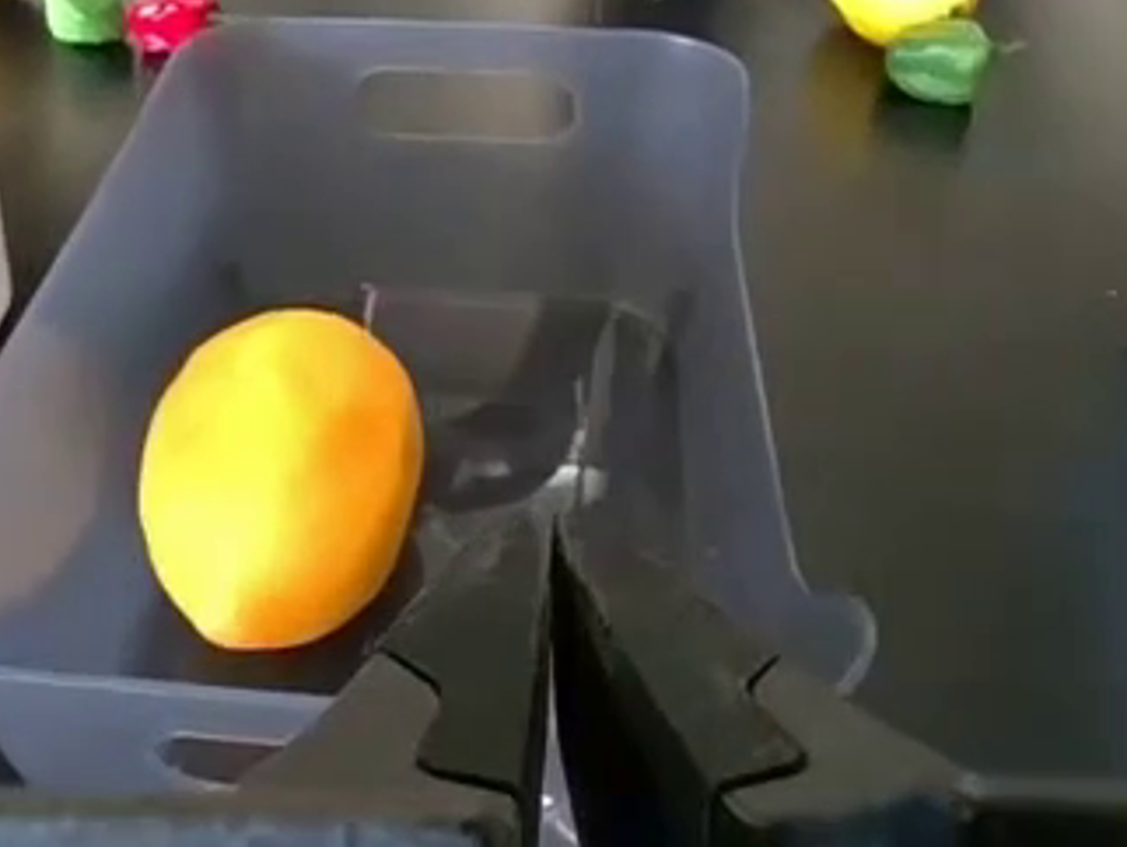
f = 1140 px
Does hugging the left side of the frame give more or less clearance from the yellow lemon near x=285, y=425 than hugging the right side?
A. more
B. less
Answer: B.
Suppose a sheet of paper hides the photo's left half. Would most of the yellow lemon be hidden?
A. yes
B. no
Answer: A.
